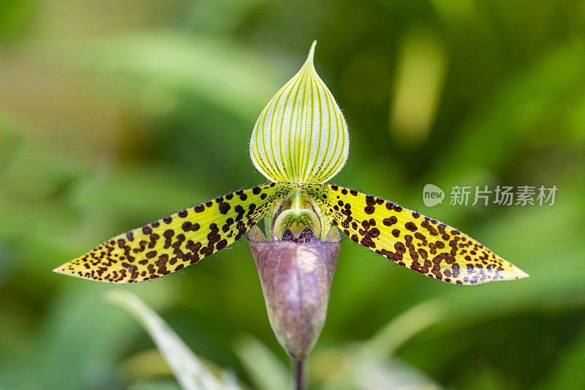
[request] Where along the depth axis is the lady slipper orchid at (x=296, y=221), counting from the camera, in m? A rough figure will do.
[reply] About 0.23 m.
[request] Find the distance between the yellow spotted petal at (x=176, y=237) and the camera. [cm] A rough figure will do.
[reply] About 22 cm.
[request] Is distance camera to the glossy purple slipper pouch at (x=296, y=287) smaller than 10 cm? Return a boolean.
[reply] False
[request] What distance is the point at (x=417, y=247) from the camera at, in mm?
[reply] About 219 mm.
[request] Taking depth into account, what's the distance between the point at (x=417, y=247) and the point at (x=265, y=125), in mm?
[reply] About 53 mm.
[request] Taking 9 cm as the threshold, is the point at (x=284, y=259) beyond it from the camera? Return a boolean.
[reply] True
